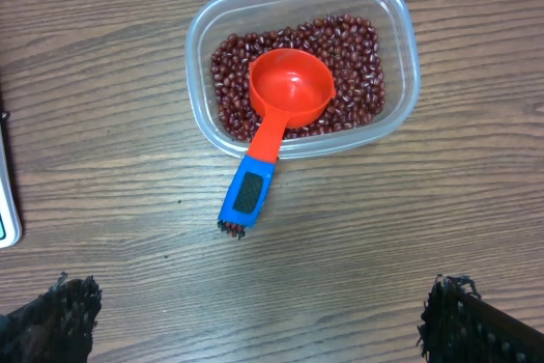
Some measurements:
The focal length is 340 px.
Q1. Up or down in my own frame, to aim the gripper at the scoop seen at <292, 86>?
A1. up

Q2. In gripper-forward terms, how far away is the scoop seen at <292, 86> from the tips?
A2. 21 cm

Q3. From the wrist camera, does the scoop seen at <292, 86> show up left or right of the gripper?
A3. right

